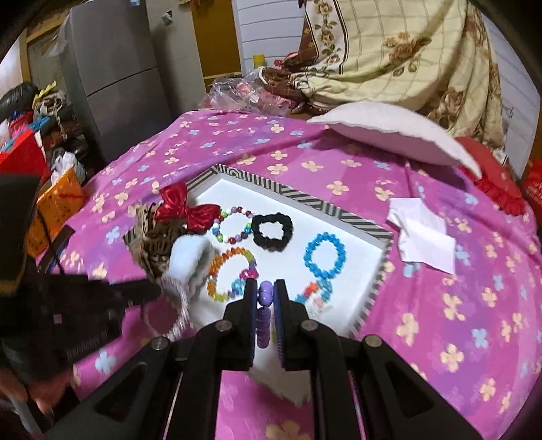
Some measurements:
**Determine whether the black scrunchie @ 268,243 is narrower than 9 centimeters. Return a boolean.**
true

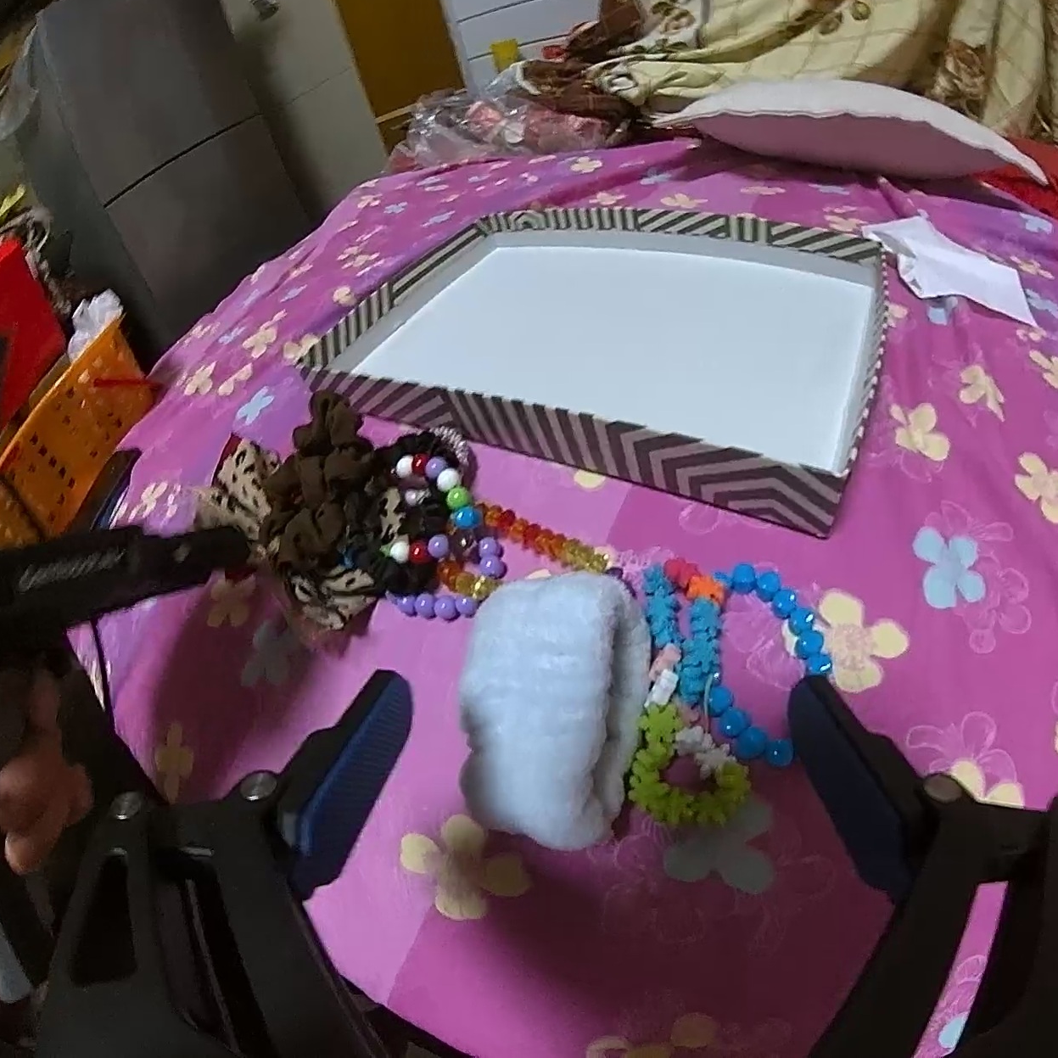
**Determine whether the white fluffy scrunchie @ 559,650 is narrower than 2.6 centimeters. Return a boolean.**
false

